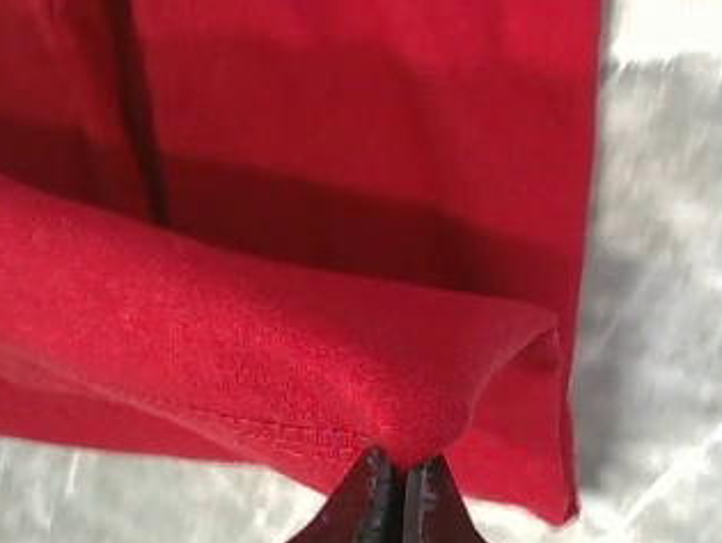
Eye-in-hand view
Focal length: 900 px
Can you tell how far the point at <603, 198> is from the camera? (in centimetres) Just the number.
Answer: 22.1
Is the point at <372, 168> in excess of 10 cm from the lens?
Answer: yes
Quick one: depth of the point at <544, 319>? (in centimetres) Just the number.
Answer: 19.4
Please determine whether the point at <124, 282> is closer to the camera than the point at <138, 88>.
Answer: yes
The point at <656, 324> and the point at <234, 507>: which of them is farther from the lens?
Answer: point at <234, 507>
The point at <656, 324> and the point at <124, 282>: distance? (in centimetres) Just the number.
Answer: 13.3
